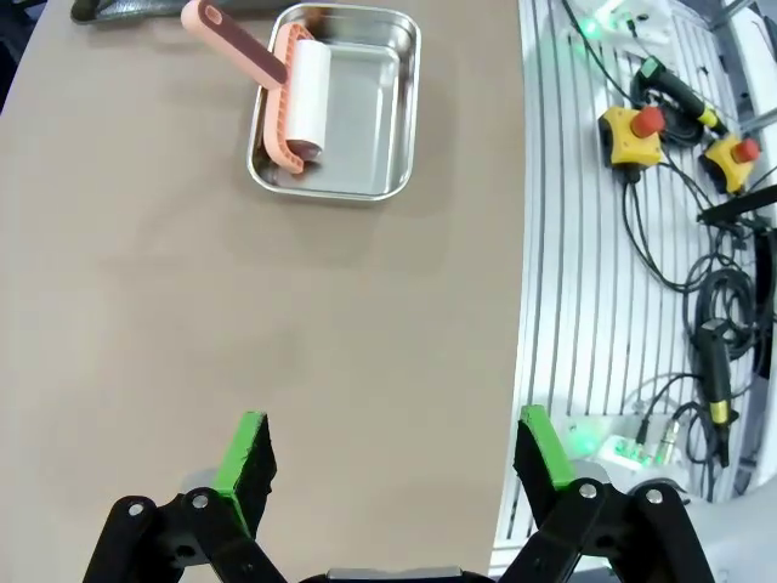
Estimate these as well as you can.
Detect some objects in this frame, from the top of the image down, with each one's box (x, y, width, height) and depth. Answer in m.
1. pink lint roller: [181, 0, 150, 174], 0.331 m
2. silver metal tray: [248, 4, 173, 198], 0.380 m
3. black object: [630, 56, 98, 91], 0.584 m
4. black object: [698, 185, 79, 40], 0.478 m
5. black object: [694, 319, 44, 149], 0.531 m
6. black object: [84, 423, 630, 160], 0.078 m

